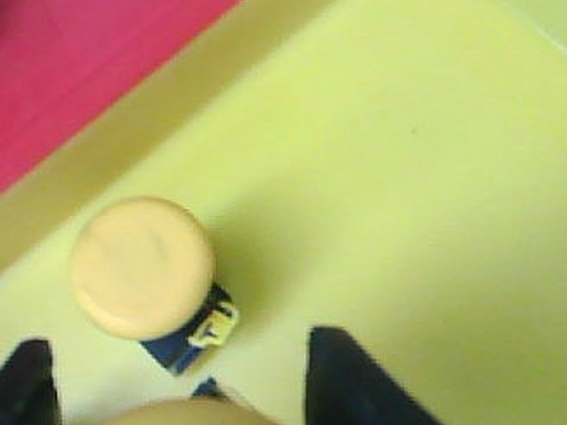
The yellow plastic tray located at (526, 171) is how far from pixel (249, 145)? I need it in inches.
Approximately 3.7 inches.
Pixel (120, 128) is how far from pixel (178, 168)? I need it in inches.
Approximately 1.1 inches.
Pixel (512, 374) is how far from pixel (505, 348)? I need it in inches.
Approximately 0.3 inches.
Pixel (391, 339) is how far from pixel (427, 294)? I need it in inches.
Approximately 0.7 inches.
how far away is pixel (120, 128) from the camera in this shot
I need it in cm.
Approximately 28.7 centimeters.
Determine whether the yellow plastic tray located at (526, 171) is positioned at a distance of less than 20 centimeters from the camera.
Nope.
